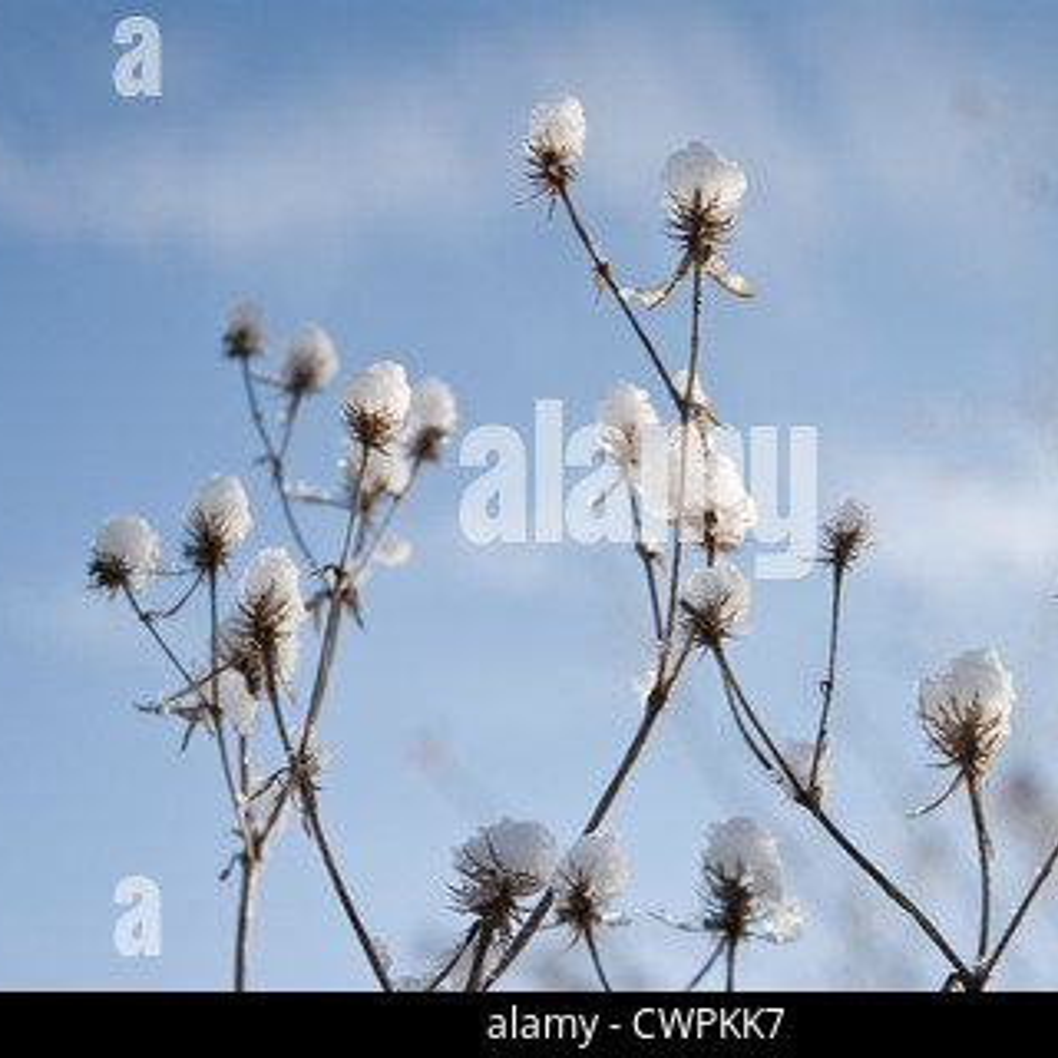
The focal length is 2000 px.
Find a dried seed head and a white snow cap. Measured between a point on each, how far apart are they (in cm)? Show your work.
Dried seed head: at (699, 219), depth ≈ 38.9 cm
White snow cap: at (692, 484), depth ≈ 39.9 cm
Gap across the image ≈ 5.1 cm
Depth gap = 39.9 - 38.9 = 1.0 cm
Distance = √(gap across the image² + depth gap²) = √(5.1² + 1.0²) = 5.2 cm
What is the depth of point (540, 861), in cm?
34.7
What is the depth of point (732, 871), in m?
0.341
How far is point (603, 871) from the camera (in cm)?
34.2
